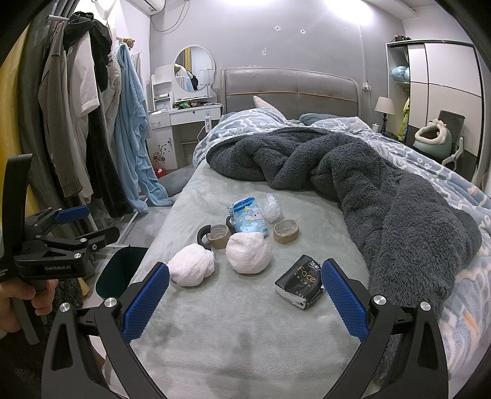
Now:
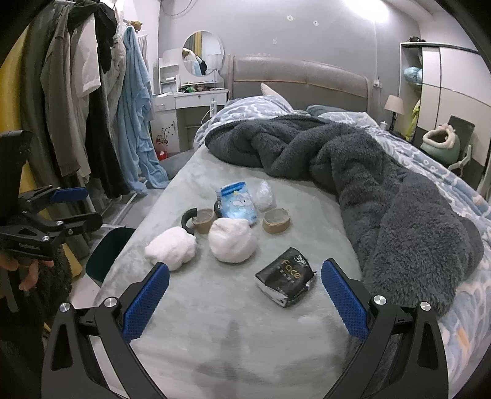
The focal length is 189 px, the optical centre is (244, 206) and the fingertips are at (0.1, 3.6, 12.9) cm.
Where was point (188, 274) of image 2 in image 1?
[210, 288]
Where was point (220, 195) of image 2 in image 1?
[233, 211]
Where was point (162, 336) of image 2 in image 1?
[193, 348]
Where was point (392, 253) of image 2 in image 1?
[396, 250]
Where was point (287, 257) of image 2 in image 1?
[301, 264]
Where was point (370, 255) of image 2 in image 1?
[376, 255]
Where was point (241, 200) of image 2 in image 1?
[252, 215]
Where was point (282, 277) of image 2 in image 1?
[299, 282]
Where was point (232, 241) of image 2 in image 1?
[250, 254]
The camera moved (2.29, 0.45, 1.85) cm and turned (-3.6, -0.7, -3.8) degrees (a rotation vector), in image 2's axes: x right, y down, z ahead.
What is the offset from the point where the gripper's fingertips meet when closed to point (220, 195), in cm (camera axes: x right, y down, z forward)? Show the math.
Same point in image 1: (233, 211)
Lens distortion: small
Without the rotation = (233, 211) rotated by (3.6, 0.7, 3.8) degrees = (235, 198)
Disparity in x = 235 - 220 = 15 px
Pixels from centre = 235 - 244 = -9 px
Depth = (focal length * move right - pixels from centre * move ahead) / disparity = (189 * 2.29 - (-9) * 1.85) / 15 = (432.81 - (-16.65)) / 15 = 449.46 / 15 = 30.0 cm
Right of the camera = (x - centre x) * depth / focal length = (220 - 244) * 30.0 / 189 = -3.8 cm
Down from the camera = (y - centre y) * depth / focal length = (195 - 206) * 30.0 / 189 = -1.7 cm
Offset = (right, down, depth) - fingertips = (-3.8, -1.7, 30.0) - (0.1, 3.6, 12.9) = (-3.9, -5.3, 17.1) cm
Would closing now pinch that exact spot? no
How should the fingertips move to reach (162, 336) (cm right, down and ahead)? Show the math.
Same point in image 1: (193, 348)
Lens distortion: too large to triangulate
Estimated depth: about 15.5 cm
Right of the camera: about -8.9 cm
Down from the camera: about 14.1 cm
Offset = (right, down, depth) - fingertips = (-8.9, 14.1, 15.5) - (0.1, 3.6, 12.9) = (-9.0, 10.5, 2.6) cm
Would closing now pinch that exact spot? no
